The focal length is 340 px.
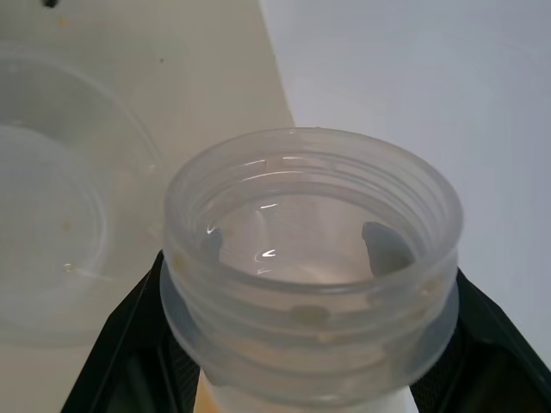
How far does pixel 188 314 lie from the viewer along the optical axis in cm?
6.4

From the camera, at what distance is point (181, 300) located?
0.214ft

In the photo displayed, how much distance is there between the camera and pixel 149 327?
6.2 cm

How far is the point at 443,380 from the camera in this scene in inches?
2.58

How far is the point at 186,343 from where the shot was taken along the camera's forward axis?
64mm

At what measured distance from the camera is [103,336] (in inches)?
2.40

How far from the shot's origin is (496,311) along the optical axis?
67 mm

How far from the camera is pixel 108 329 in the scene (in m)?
0.06

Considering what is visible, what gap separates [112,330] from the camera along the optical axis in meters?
0.06
